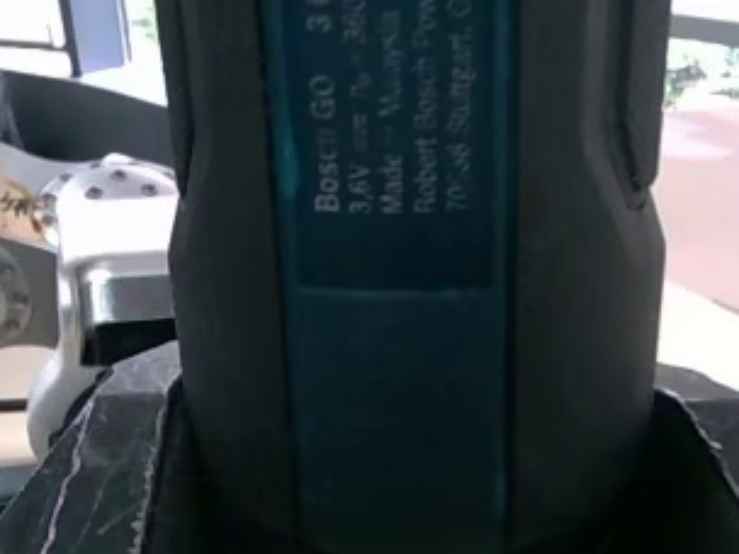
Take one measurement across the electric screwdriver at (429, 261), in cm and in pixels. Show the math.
Actual size ≈ 3.4 cm
Opposite edges: (171, 261), (662, 261)
Apparent size = 662 - 171 = 491 px
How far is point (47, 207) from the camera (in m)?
0.266
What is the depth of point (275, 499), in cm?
6.9
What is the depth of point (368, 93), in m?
0.059
